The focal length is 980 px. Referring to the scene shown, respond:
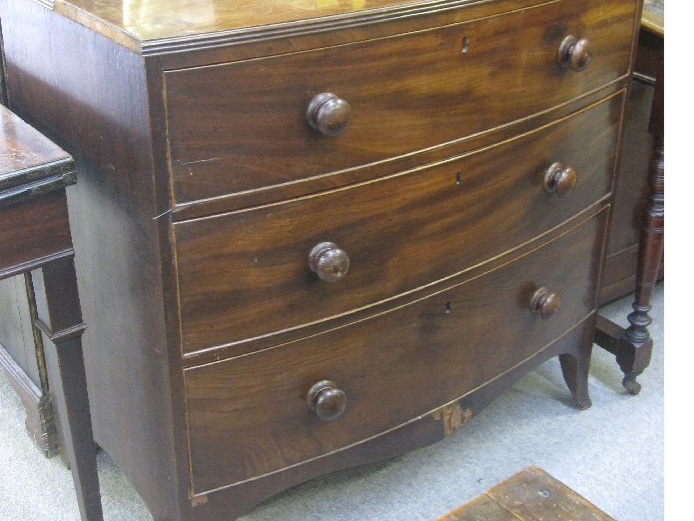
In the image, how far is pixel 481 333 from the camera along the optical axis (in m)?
1.75

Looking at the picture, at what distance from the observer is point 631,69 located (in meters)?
1.82

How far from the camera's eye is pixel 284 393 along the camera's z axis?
4.92 feet

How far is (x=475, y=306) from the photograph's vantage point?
1.71m

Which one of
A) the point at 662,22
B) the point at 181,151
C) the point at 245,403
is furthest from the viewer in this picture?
the point at 662,22

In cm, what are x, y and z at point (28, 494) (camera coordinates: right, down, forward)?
(-62, 45, 188)

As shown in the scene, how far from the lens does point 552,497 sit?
3.77 feet

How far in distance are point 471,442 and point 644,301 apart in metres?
0.49

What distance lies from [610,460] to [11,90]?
4.48 ft

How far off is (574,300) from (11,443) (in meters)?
1.19

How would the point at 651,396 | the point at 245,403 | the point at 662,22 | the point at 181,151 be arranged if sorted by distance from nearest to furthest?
the point at 181,151, the point at 245,403, the point at 662,22, the point at 651,396

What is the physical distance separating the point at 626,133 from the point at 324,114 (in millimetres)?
1075

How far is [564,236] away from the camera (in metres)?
1.84

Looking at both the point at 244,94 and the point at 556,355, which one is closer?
the point at 244,94

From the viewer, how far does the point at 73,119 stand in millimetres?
1433

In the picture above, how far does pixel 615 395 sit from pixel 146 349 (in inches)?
48.0

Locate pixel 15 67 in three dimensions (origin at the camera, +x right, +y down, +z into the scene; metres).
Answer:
(-0.54, -0.31, 1.57)

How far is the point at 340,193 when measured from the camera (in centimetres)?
139

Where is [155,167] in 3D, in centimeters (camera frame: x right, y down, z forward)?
(-24, -12, 123)

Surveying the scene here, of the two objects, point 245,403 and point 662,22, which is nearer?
point 245,403

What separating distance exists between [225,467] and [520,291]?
636mm

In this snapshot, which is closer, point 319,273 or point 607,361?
point 319,273

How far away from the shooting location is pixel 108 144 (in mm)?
1344
